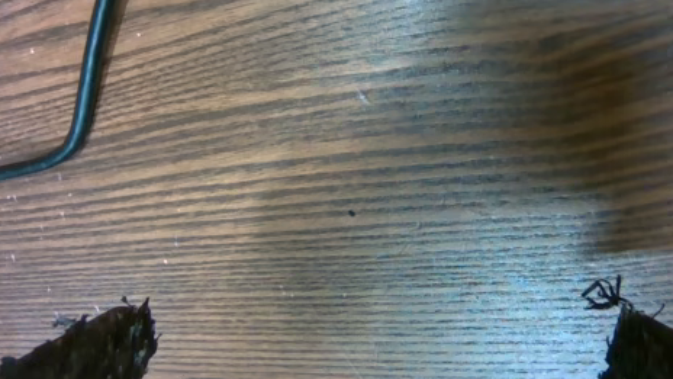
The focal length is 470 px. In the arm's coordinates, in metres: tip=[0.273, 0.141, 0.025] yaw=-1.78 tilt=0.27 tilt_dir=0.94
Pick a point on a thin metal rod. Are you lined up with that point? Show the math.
Thin metal rod: at (13, 170)
Going straight down, the gripper lands at: (417, 250)
Gap right in the picture ≈ -0.139 m
Gap up in the picture ≈ 0.010 m
Picture right, in the arm's axes = (cos(yaw), sin(yaw)) = (cos(-1.78), sin(-1.78)) = (-0.208, -0.978)
Picture up, in the arm's axes = (-sin(yaw), cos(yaw)) = (0.978, -0.208)
Move = gap right · picture right + gap up · picture up = -0.139 · (-0.208, -0.978) + 0.010 · (0.978, -0.208) = (0.039, 0.134) m
New position = tip + move = (0.273, 0.141) + (0.039, 0.134) = (0.312, 0.275) m
Length of the move = √(0.039² + 0.134²) = 0.140 m
Lined up (within 0.02 m)? 0.140 ≥ 0.02, so no
